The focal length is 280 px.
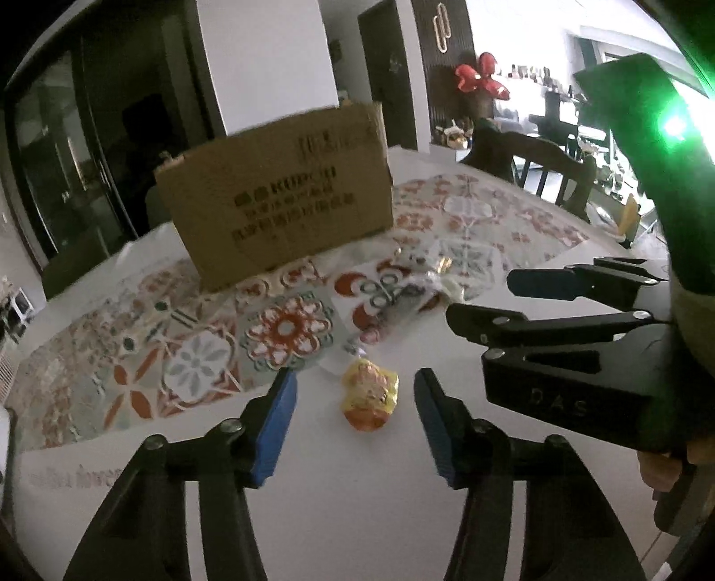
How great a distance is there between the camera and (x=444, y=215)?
0.33 m

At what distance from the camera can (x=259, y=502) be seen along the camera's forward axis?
12.4 centimetres

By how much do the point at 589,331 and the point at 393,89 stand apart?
3.33m

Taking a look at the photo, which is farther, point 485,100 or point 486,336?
point 485,100

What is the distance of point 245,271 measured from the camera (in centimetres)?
28.5

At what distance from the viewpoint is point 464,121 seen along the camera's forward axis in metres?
2.06

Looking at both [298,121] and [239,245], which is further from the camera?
[239,245]

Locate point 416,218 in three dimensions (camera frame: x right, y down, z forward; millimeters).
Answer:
(80, -111, 337)

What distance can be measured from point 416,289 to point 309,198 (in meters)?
0.14

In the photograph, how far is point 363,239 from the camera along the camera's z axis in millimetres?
312

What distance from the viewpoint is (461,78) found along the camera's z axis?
1.75 metres

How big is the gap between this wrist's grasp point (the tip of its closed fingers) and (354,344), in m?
0.05

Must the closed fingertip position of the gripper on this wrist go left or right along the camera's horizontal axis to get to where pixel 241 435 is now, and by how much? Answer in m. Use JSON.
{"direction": "left", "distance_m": 0.033}

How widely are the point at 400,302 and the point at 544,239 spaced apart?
21.8cm

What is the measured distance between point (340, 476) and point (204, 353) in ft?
0.53

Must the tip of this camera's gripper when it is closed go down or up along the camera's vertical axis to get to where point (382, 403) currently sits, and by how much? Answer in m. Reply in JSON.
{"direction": "down", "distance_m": 0.021}

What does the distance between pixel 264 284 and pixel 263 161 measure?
5.01 inches

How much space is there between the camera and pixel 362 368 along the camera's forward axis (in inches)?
6.58

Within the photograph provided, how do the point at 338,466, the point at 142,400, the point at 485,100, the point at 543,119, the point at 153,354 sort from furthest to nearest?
the point at 543,119
the point at 485,100
the point at 153,354
the point at 142,400
the point at 338,466

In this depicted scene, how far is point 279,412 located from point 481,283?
20.8 centimetres

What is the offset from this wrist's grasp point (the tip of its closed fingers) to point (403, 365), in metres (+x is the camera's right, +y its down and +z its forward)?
(0.034, 0.007, 0.052)

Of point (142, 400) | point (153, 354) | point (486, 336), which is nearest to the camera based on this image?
point (486, 336)

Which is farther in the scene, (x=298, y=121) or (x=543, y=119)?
(x=543, y=119)

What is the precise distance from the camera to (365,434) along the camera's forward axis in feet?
0.49

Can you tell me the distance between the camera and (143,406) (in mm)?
181

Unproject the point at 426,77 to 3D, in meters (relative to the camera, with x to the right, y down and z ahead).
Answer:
(0.651, -2.041, 1.789)

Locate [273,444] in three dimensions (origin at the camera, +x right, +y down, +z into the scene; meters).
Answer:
(-0.026, 0.046, 0.078)
